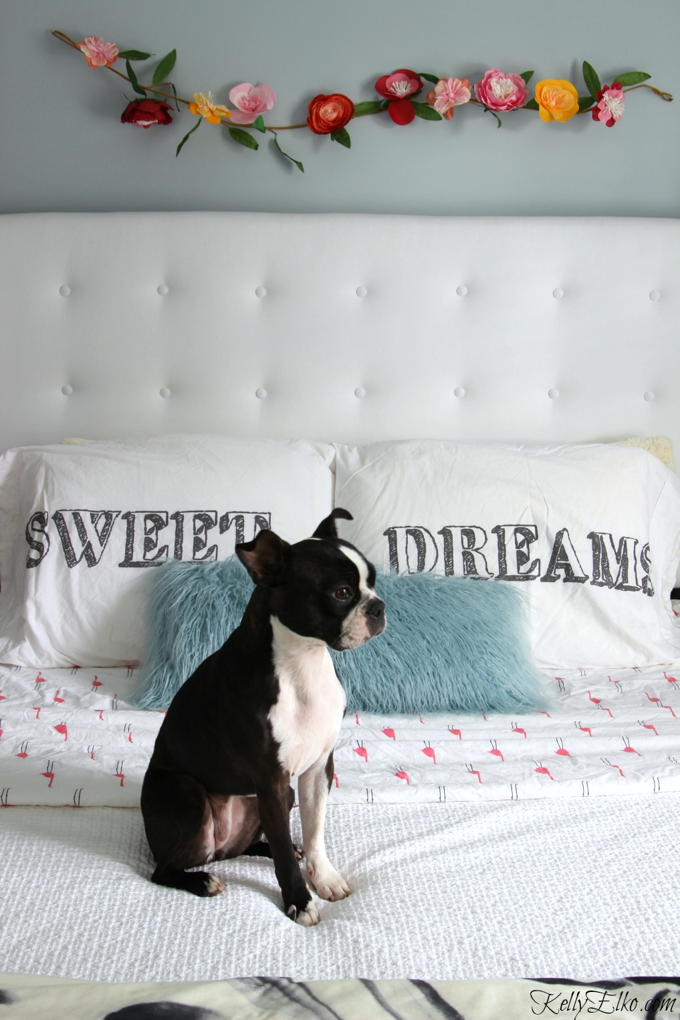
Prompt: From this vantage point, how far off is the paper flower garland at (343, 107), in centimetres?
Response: About 285.5 cm.

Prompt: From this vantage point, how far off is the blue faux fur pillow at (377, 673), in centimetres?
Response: About 223.6 cm.

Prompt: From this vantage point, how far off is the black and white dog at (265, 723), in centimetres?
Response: About 160.7 cm.

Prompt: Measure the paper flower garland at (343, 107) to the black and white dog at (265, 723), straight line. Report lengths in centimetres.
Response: About 176.5 cm.

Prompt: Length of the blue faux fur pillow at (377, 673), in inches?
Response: About 28.7 in.

